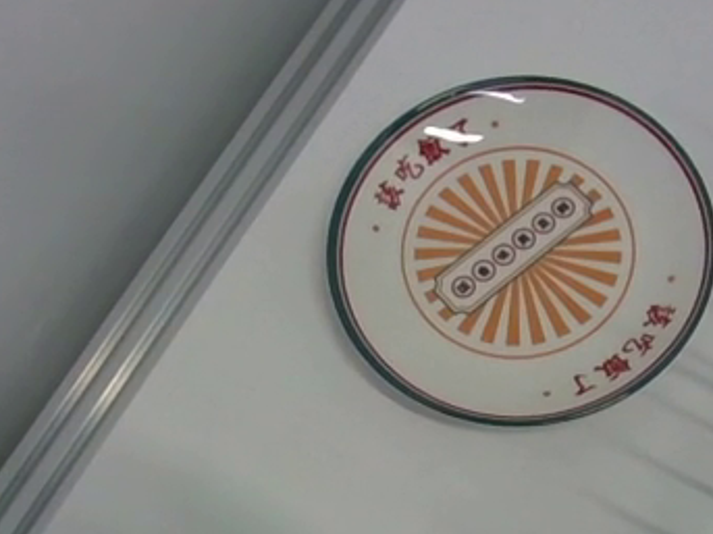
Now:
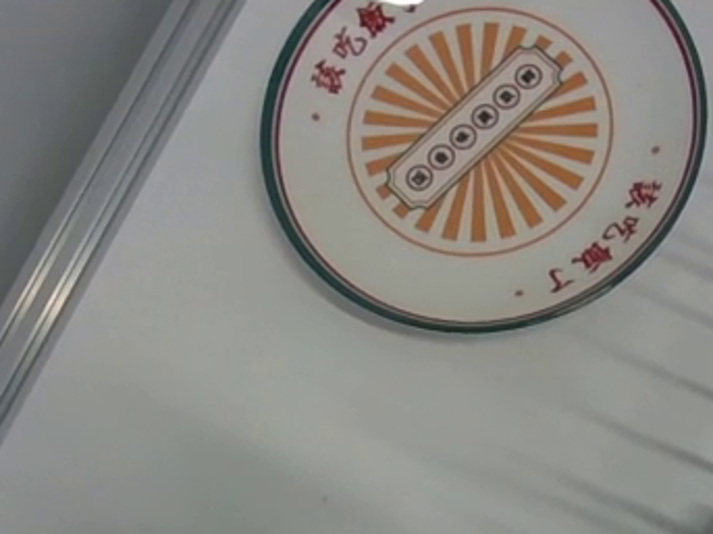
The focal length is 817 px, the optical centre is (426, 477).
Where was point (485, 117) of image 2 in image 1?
[524, 239]
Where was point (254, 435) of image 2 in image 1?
[301, 504]
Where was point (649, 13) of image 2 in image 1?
[670, 163]
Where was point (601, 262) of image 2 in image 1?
[621, 372]
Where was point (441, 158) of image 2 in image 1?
[484, 272]
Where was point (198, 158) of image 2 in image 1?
[267, 256]
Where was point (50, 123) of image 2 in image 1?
[129, 212]
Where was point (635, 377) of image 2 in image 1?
[646, 474]
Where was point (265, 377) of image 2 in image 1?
[314, 452]
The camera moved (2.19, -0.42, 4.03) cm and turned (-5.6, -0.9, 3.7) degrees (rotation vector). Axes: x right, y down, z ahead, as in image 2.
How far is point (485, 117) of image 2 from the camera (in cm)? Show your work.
Match in image 1: (524, 239)
Lens distortion: small
Without the rotation = (524, 239) rotated by (5.6, 0.9, -3.7) degrees = (522, 142)
Shift in x = 522 - 485 = 37 px
Pixels from centre = 522 - 426 = 96 px
Depth = (focal length × move right - pixels from centre × move ahead) / shift = (817 × 2.19 - 96 × 4.03) / 37 = (1789.23 - 386.88) / 37 = 1402.35 / 37 = 37.9 cm
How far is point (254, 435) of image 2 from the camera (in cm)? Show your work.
Match in image 1: (301, 504)
Lens distortion: small
Without the rotation = (301, 504) rotated by (5.6, 0.9, -3.7) degrees = (313, 432)
Shift in x = 313 - 254 = 59 px
Pixels from centre = 313 - 426 = -113 px
Depth = (focal length × move right - pixels from centre × move ahead) / shift = (817 × 2.19 - (-113) × 4.03) / 59 = (1789.23 - (-455.39)) / 59 = 2244.62 / 59 = 38.0 cm
